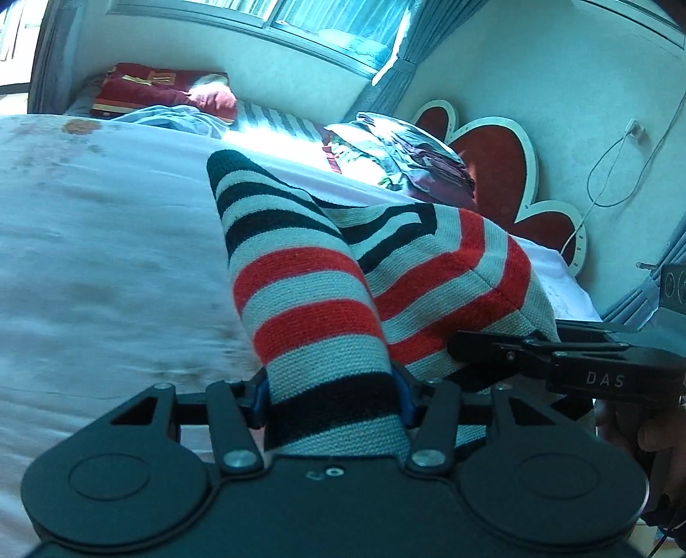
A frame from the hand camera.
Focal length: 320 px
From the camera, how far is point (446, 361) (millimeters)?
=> 178 mm
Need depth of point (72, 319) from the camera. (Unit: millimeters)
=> 173 mm
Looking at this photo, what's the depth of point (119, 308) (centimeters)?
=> 20.3 cm
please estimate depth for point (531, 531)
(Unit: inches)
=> 1.4 in
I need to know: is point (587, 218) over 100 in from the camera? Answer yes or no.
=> no
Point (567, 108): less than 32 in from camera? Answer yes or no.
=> no
